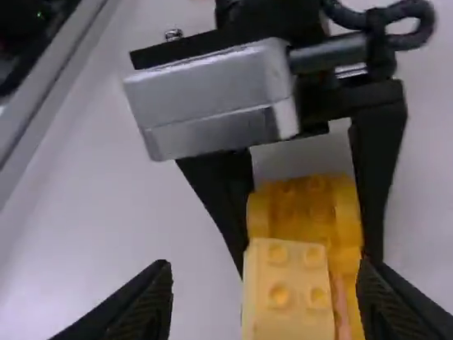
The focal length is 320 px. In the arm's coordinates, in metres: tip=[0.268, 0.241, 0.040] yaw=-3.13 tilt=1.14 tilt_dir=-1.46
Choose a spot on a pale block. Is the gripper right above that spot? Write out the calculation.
Pale block: pixel (288, 294)
Going straight down, the gripper lands at: (286, 305)
Gap right in the image ≈ 0.000 m
Gap up in the image ≈ 0.005 m
Image right, in the arm's axes = (cos(yaw), sin(yaw)) = (cos(-3.13), sin(-3.13)) = (-1.000, -0.012)
Image up, in the arm's axes = (-sin(yaw), cos(yaw)) = (0.012, -1.000)
Move = gap right × image right + gap up × image up = 0.000 × (-1.000, -0.012) + 0.005 × (0.012, -1.000) = (0.000, -0.005) m
Goal = tip + move = (0.268, 0.241) + (0.000, -0.005) = (0.268, 0.236) m
Distance to move = √(0.000² + (-0.005)²) = 0.005 m
Lined up (within 0.02 m)? 0.005 < 0.02, so yes
